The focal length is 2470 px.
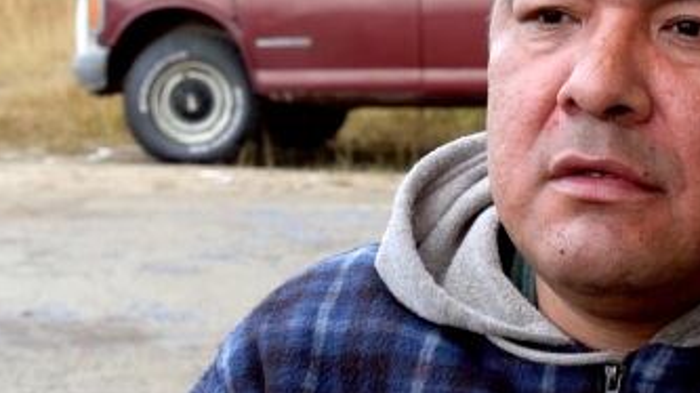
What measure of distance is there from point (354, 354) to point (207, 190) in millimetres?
8660

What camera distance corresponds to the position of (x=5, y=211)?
994 cm

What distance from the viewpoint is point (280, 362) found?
2.17 metres

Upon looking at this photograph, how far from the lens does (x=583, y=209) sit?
204 centimetres

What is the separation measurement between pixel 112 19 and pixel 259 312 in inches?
396

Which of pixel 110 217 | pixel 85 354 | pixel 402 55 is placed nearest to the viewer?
pixel 85 354

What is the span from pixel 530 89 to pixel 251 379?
1.20 feet

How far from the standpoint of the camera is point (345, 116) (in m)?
13.1

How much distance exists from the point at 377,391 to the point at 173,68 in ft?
32.8

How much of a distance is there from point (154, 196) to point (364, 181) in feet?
3.41

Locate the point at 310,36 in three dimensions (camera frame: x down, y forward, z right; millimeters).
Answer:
(-759, 11716, -190)

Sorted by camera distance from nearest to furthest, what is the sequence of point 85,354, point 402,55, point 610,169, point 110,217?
point 610,169 → point 85,354 → point 110,217 → point 402,55

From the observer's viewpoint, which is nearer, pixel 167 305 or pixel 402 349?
pixel 402 349

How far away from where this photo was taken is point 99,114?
14201 millimetres

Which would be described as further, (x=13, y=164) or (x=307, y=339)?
(x=13, y=164)

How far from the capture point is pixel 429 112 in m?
14.0

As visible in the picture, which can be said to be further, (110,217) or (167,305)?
(110,217)

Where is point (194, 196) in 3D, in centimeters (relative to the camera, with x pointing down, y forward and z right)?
(0, 1053, -66)

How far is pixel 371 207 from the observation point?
9.94 metres

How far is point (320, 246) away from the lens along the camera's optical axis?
8860 mm

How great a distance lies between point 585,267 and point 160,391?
4486mm

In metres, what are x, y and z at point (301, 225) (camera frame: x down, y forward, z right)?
(0.11, 9.44, -0.18)

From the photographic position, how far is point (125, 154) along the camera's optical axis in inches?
503
